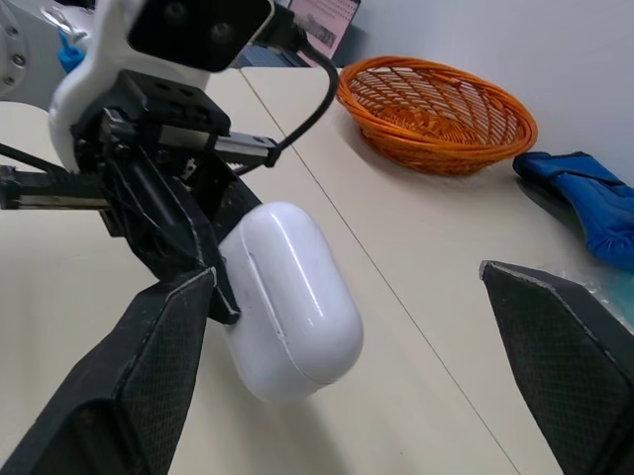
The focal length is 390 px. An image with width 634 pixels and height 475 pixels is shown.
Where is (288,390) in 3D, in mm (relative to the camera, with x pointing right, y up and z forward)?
(-9, -42, 107)

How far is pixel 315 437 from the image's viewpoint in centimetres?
26.5

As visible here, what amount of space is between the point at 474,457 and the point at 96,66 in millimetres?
326

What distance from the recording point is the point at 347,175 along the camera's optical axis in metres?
0.507

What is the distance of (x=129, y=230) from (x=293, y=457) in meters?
0.195

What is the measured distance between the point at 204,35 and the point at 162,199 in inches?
2.66

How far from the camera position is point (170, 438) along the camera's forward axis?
7.2 centimetres

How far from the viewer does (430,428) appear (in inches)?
11.31

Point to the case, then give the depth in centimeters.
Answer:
[292, 298], 10.4 centimeters

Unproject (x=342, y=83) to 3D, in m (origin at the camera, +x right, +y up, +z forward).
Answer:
(0.033, 0.226, 0.560)

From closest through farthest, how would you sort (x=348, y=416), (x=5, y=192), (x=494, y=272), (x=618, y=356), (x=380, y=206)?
(x=618, y=356) → (x=494, y=272) → (x=5, y=192) → (x=348, y=416) → (x=380, y=206)

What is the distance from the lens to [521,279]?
8.5 cm

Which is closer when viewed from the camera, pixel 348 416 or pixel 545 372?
pixel 545 372

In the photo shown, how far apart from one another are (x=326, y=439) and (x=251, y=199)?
0.192m

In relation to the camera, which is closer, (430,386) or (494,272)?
(494,272)

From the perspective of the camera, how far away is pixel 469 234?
1.540 feet

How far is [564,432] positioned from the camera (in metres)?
0.071

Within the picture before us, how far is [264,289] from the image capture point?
0.108 m
